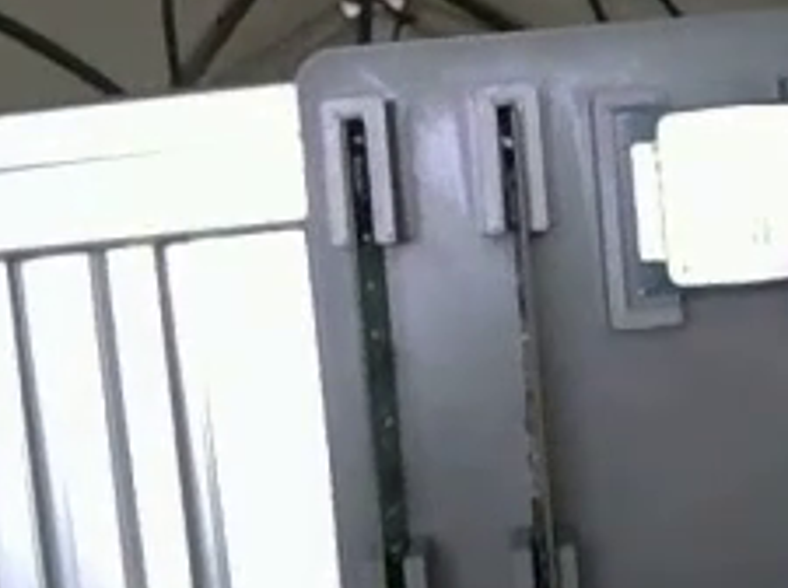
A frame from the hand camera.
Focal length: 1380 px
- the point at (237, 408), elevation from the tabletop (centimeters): 0
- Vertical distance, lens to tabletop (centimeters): 36
